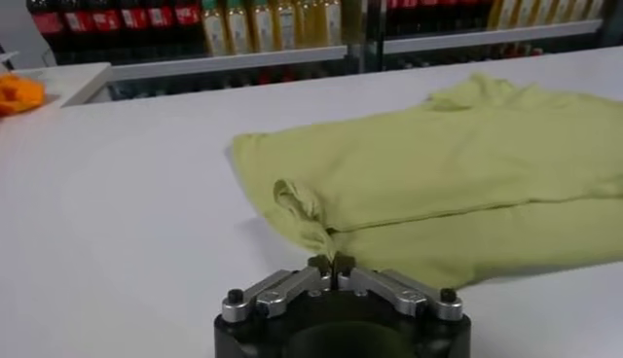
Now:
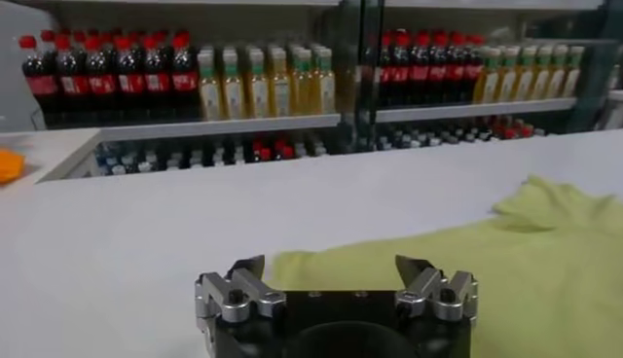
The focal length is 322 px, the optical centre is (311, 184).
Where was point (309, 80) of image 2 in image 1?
[314, 9]
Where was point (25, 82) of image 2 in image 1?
[32, 20]
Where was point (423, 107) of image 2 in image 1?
[434, 35]
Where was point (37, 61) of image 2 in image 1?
out of view
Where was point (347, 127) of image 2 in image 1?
[354, 60]
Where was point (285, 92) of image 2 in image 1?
[290, 23]
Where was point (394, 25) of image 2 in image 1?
out of view
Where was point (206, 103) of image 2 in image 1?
[211, 38]
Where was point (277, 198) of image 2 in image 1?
[279, 113]
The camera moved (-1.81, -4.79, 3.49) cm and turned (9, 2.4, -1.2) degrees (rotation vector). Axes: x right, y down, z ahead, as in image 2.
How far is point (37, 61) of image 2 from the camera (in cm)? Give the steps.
In image 1: out of view, so can't triangulate
Estimated depth ≈ 82.1 cm
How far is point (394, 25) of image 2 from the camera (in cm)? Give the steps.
In image 1: out of view, so can't triangulate
Estimated depth ≈ 128.0 cm
